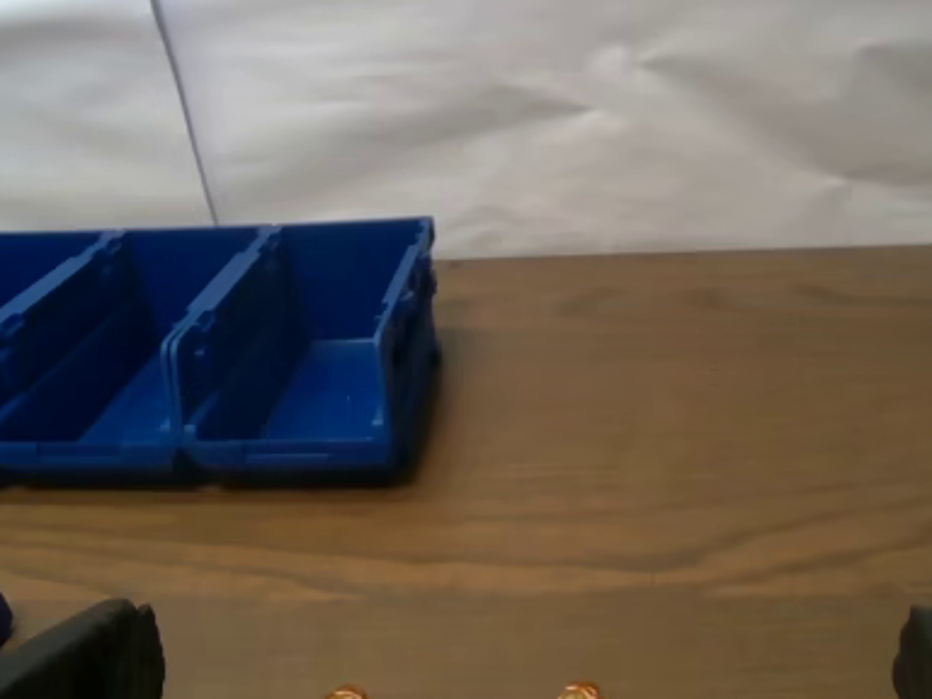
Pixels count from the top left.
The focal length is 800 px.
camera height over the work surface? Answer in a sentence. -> The camera is 0.247 metres above the work surface.
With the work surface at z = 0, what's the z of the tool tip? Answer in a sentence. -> The tool tip's height over the work surface is 0.170 metres.
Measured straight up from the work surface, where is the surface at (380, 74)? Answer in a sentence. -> Measured up from the work surface, the surface at (380, 74) is at 0.143 metres.
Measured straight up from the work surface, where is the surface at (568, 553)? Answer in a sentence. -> Relative to the work surface, the height of the surface at (568, 553) is 0.000 metres.
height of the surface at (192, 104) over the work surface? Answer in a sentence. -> The surface at (192, 104) is 0.129 metres above the work surface.
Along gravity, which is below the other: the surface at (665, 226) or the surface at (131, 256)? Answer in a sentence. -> The one that's lower is the surface at (665, 226).
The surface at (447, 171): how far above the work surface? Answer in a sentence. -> The surface at (447, 171) is 0.073 metres above the work surface.
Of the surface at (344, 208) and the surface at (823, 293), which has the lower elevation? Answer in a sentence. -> The one that's lower is the surface at (823, 293).
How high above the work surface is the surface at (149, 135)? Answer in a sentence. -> Measured up from the work surface, the surface at (149, 135) is at 0.109 metres.
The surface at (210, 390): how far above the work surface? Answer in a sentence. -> The surface at (210, 390) is 0.047 metres above the work surface.
